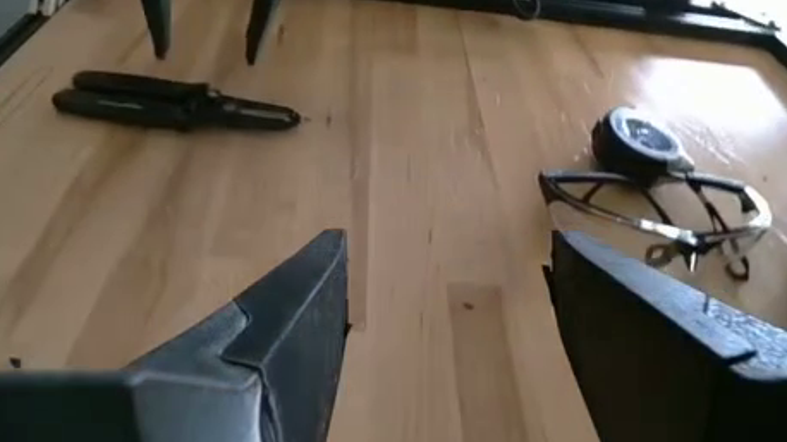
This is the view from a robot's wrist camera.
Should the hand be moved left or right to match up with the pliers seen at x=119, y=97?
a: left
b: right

a: left

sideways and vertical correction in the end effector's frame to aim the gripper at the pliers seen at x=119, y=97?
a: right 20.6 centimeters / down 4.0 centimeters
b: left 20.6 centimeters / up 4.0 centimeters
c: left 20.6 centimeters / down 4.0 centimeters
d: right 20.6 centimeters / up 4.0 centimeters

c: left 20.6 centimeters / down 4.0 centimeters

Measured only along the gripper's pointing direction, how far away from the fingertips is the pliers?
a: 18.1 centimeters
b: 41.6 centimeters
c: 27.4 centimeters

c: 27.4 centimeters

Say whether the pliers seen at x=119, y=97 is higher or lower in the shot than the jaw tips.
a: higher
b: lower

a: higher

